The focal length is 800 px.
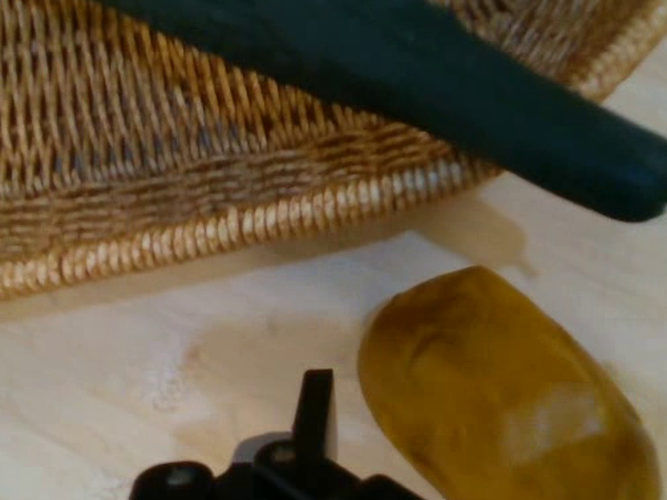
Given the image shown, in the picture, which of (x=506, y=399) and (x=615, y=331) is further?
(x=615, y=331)

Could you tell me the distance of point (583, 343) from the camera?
0.251 meters

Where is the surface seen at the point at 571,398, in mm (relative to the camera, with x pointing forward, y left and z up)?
(202, -60, -37)

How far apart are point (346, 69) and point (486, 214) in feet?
0.323

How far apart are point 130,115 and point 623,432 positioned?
0.185m

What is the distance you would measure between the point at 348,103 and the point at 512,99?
0.043 m

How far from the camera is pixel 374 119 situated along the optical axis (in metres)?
0.265

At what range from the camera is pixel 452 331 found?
0.211 meters

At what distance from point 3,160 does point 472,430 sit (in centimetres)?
18.2

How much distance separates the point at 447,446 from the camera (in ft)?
0.659

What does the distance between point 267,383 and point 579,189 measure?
136mm

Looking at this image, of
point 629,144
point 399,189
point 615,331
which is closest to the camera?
point 629,144

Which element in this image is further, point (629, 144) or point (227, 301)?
point (227, 301)

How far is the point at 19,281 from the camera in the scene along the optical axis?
196mm

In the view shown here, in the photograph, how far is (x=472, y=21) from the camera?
26.3 centimetres

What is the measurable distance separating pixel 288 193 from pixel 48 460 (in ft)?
0.385

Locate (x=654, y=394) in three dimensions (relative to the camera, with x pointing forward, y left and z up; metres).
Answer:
(0.245, -0.099, -0.044)

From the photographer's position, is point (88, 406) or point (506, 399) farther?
point (88, 406)

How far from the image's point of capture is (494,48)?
0.172 metres

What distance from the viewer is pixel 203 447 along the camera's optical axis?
26.1 centimetres

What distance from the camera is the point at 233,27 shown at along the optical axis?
7.80 inches

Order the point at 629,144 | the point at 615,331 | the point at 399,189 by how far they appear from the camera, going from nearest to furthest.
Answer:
the point at 629,144
the point at 399,189
the point at 615,331

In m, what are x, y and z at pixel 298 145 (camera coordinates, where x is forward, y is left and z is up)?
(0.265, 0.012, 0.034)
